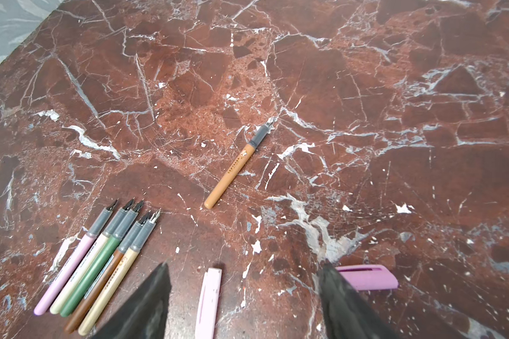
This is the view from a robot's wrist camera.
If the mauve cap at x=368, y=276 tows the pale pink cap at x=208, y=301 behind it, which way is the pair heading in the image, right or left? Right.
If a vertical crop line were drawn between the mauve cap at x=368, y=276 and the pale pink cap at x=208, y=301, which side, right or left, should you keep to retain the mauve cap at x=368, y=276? Right.
